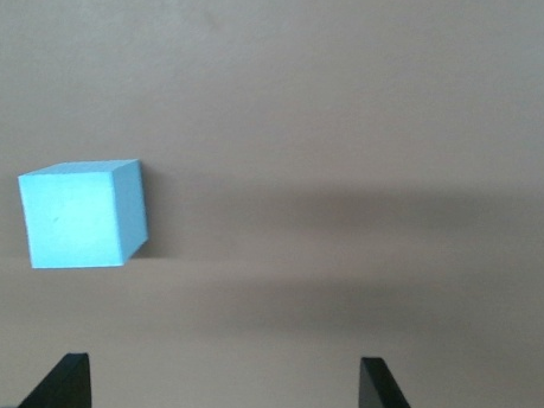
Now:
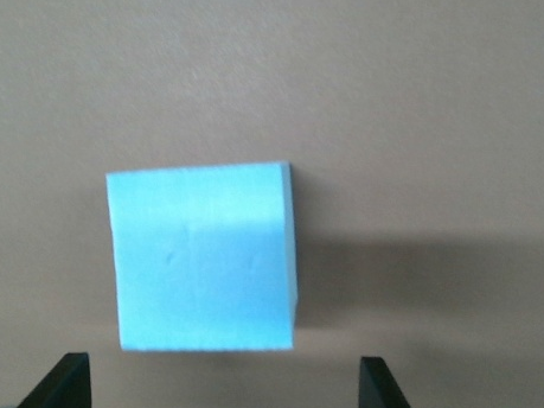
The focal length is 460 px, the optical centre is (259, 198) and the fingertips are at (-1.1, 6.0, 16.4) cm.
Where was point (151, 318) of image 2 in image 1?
[48, 251]
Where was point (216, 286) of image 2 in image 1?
[81, 234]
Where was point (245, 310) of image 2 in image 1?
[97, 246]
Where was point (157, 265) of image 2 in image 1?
[49, 224]
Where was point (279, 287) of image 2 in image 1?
[113, 234]
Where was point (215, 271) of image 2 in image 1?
[80, 226]
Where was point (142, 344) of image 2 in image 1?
[44, 265]
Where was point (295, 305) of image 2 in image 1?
[141, 243]
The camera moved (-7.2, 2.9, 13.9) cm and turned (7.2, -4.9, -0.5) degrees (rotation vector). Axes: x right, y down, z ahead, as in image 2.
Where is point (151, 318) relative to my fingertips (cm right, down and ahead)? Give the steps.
In image 1: (48, 251)
Lens distortion: small
With the camera's turn undone = (48, 251) rotated by (-7.2, 4.9, 0.5) degrees = (89, 306)
Shift in x = 89 - 151 = -62 px
Pixels from centre = 89 - 259 = -170 px
Depth = (focal length * move right - pixels from centre * move ahead) / shift = (460 * (-7.2) - (-170) * 13.9) / (-62) = (-3312 - (-2363)) / (-62) = -949 / (-62) = 15.3 cm
Right of the camera = (x - centre x) * depth / focal length = (151 - 259) * 15.3 / 460 = -3.6 cm
Down from the camera = (y - centre y) * depth / focal length = (318 - 198) * 15.3 / 460 = 4.0 cm
From the fingertips = (right, down, depth) - fingertips = (-3.6, 4.0, 15.3) - (-1.1, 6.0, 16.4) = (-2.5, -2.0, -1.1) cm
Would the fingertips close on that exact spot? no
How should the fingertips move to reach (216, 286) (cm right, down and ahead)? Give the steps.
In image 1: (81, 234)
Lens distortion: small
With the camera's turn undone = (81, 234) rotated by (-7.2, 4.9, 0.5) degrees = (122, 290)
Shift in x = 122 - 216 = -94 px
Pixels from centre = 122 - 259 = -137 px
Depth = (focal length * move right - pixels from centre * move ahead) / shift = (460 * (-7.2) - (-137) * 13.9) / (-94) = (-3312 - (-1904.3)) / (-94) = -1407.7 / (-94) = 15.0 cm
Right of the camera = (x - centre x) * depth / focal length = (216 - 259) * 15.0 / 460 = -1.4 cm
Down from the camera = (y - centre y) * depth / focal length = (286 - 198) * 15.0 / 460 = 2.9 cm
From the fingertips = (right, down, depth) - fingertips = (-1.4, 2.9, 15.0) - (-1.1, 6.0, 16.4) = (-0.3, -3.1, -1.4) cm
Would the fingertips close on that exact spot? no
